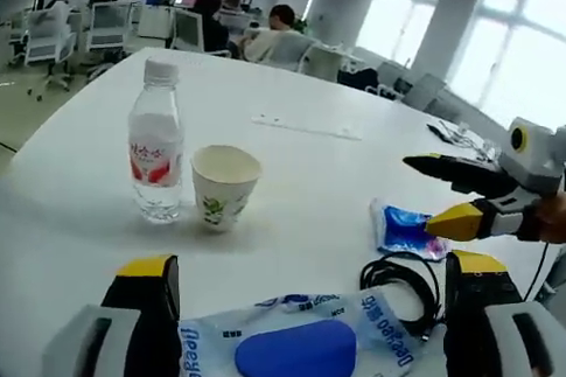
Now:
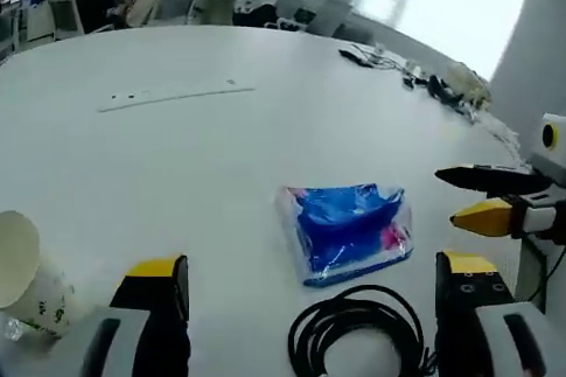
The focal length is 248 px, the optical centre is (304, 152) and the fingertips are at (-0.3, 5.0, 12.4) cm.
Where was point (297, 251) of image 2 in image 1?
[378, 231]
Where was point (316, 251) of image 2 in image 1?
[389, 235]
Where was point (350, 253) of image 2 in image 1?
[407, 244]
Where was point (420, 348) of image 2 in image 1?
[436, 305]
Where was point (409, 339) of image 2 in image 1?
[429, 297]
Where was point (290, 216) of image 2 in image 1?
[376, 213]
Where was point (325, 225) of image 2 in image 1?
[397, 222]
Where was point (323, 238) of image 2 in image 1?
[395, 229]
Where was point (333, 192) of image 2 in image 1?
[405, 211]
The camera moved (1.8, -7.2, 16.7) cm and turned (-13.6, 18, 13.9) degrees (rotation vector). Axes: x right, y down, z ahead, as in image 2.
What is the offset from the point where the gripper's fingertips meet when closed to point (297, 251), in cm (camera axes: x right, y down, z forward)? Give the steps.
In image 1: (378, 231)
Lens distortion: small
Without the rotation = (378, 231) rotated by (13.6, -18, -13.9) degrees = (306, 158)
Parallax in y = 158 - 251 = -93 px
Pixels from centre = 158 - 152 = 6 px
Depth = (focal length * move down - pixels from centre * move ahead) / parallax = (248 * (-7.2) - 6 * 16.7) / (-93) = (-1785.6 - 100.2) / (-93) = -1885.8 / (-93) = 20.3 cm
Right of the camera: about -0.6 cm
Down from the camera: about 8.6 cm
Offset = (right, down, depth) - fingertips = (-0.6, 8.6, 20.3) - (-0.3, 5.0, 12.4) = (-0.3, 3.6, 7.9) cm
Would the fingertips close on that exact spot? no
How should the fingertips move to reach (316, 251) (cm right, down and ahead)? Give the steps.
In image 1: (389, 235)
Lens distortion: small
Without the rotation = (389, 235) rotated by (13.6, -18, -13.9) degrees = (315, 159)
Parallax in y = 159 - 251 = -92 px
Pixels from centre = 159 - 152 = 7 px
Depth = (focal length * move down - pixels from centre * move ahead) / parallax = (248 * (-7.2) - 7 * 16.7) / (-92) = (-1785.6 - 116.9) / (-92) = -1902.5 / (-92) = 20.7 cm
Right of the camera: about 1.1 cm
Down from the camera: about 8.8 cm
Offset = (right, down, depth) - fingertips = (1.1, 8.8, 20.7) - (-0.3, 5.0, 12.4) = (1.4, 3.8, 8.3) cm
Would the fingertips close on that exact spot? no
